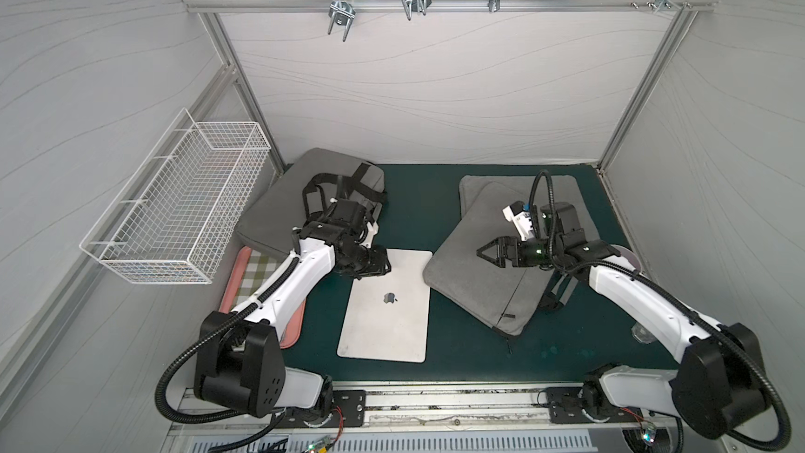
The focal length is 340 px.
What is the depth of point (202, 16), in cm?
83.5
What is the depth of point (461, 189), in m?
1.15
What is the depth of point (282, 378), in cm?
46.5
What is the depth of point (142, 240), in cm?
62.9
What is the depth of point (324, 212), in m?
1.03
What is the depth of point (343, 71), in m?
0.98
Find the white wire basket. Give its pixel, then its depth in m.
(175, 219), 0.697 m
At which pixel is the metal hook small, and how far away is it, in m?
(493, 2), 0.797 m
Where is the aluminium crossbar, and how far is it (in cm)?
(193, 1), 77.9 cm
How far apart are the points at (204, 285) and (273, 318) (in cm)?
25.0
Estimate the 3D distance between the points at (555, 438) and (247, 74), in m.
1.21
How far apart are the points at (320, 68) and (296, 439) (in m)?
0.92
